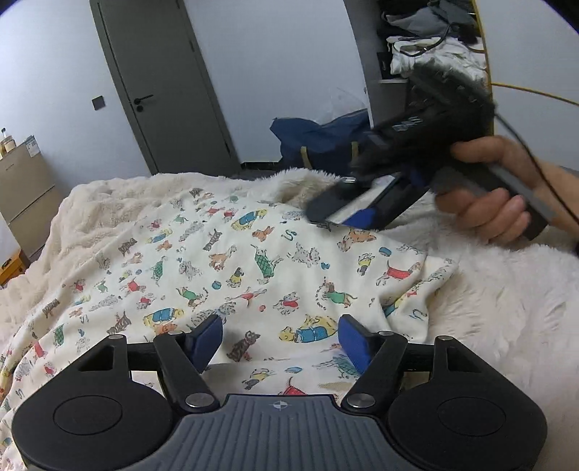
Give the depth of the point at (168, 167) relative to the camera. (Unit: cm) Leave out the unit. 210.4
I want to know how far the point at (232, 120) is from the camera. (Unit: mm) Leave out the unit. 2356
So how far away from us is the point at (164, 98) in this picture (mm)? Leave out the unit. 1868
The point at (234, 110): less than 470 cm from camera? yep
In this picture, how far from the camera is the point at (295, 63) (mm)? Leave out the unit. 1597
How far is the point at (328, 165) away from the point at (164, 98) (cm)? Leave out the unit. 159.7
